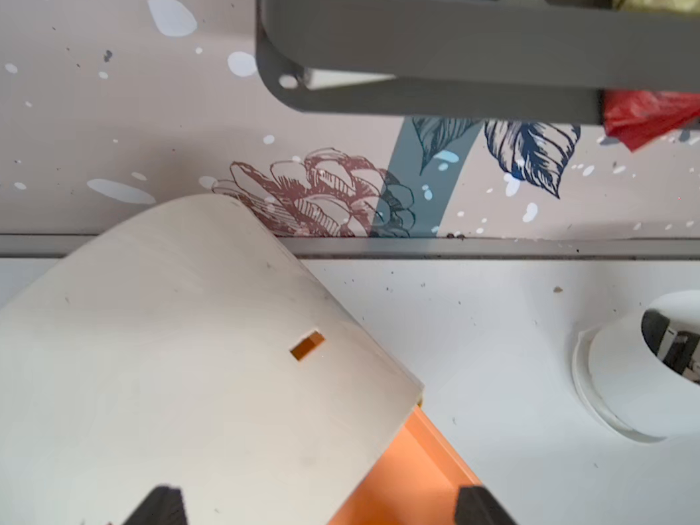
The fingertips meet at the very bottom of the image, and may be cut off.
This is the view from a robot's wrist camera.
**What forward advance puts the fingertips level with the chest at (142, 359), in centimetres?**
9.4 cm

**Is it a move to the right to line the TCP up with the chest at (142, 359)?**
No

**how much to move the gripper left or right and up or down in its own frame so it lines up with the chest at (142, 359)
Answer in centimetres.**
7.9 cm to the left / 4.1 cm down

